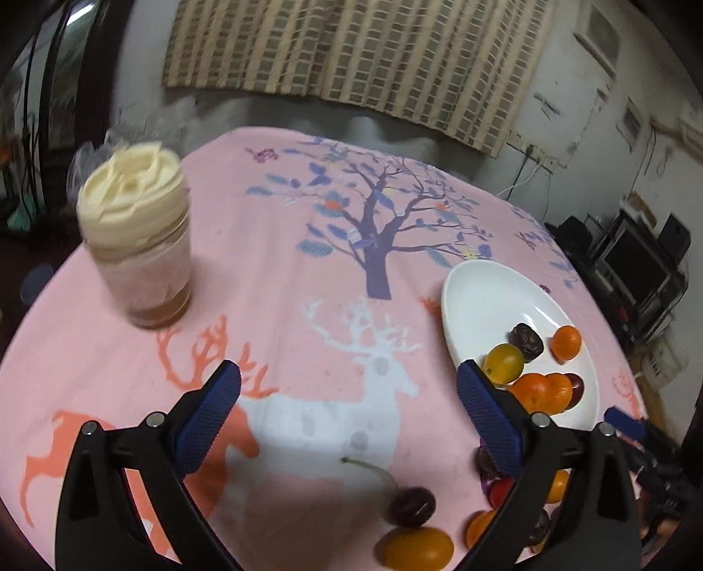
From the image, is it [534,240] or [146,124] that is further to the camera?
[146,124]

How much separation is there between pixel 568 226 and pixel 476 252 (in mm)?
1077

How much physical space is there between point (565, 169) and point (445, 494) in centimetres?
153.8

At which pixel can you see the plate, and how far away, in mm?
(478, 302), 295 mm

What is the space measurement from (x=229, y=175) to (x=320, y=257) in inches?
8.69

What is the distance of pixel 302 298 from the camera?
0.240 metres

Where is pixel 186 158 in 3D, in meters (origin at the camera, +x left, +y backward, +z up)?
(0.277, -0.363, 0.223)

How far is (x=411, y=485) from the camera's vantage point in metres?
0.146

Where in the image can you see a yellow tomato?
(418, 546)

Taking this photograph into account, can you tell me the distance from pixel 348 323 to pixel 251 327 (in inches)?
3.25

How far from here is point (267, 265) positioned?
0.838ft

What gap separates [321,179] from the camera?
0.426m

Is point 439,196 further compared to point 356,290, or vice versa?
point 439,196

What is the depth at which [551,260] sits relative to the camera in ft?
1.643

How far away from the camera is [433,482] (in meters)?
0.149

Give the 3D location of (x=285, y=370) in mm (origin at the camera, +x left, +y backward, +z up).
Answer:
(45, -186, -59)

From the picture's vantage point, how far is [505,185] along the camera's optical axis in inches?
42.06

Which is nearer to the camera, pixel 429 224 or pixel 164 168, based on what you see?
pixel 164 168

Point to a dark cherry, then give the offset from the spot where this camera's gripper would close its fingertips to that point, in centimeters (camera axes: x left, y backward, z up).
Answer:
(411, 504), offset (-3.8, 1.1, -9.3)

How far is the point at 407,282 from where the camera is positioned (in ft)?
0.974

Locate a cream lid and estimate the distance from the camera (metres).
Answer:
[140,237], 0.117 metres
